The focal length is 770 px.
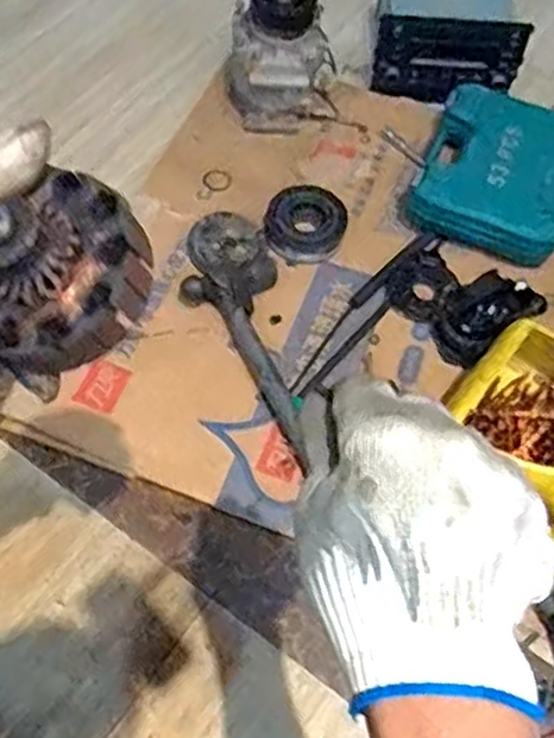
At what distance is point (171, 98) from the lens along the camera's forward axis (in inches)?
47.12

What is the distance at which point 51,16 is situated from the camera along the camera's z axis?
4.228 ft

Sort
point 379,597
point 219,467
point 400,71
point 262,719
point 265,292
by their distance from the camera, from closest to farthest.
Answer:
1. point 379,597
2. point 262,719
3. point 219,467
4. point 265,292
5. point 400,71

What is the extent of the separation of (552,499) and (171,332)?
46.6 cm

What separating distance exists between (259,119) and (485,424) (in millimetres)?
570

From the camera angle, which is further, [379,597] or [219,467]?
[219,467]

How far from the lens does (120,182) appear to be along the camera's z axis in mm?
1077

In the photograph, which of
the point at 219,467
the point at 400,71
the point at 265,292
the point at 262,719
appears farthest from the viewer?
the point at 400,71

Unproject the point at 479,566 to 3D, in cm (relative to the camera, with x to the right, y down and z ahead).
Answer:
(7.2, 7.0, 27.4)

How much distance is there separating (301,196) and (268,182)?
4.05 inches

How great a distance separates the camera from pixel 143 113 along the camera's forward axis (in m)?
1.178

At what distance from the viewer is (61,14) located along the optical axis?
129.2 cm

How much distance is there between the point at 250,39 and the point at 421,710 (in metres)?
0.985

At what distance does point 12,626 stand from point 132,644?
0.123 metres

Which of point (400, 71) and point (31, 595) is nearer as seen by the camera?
point (31, 595)

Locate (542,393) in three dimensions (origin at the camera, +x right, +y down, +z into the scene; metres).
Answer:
(0.309, 0.029, 0.908)

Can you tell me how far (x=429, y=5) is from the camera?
45.33 inches

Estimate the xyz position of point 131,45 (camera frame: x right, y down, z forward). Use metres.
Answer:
(-0.239, -0.531, 1.259)

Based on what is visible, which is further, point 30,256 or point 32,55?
point 32,55

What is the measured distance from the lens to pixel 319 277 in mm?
998

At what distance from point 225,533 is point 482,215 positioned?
1.732ft

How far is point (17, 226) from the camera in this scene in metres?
0.272

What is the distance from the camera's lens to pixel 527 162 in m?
1.033
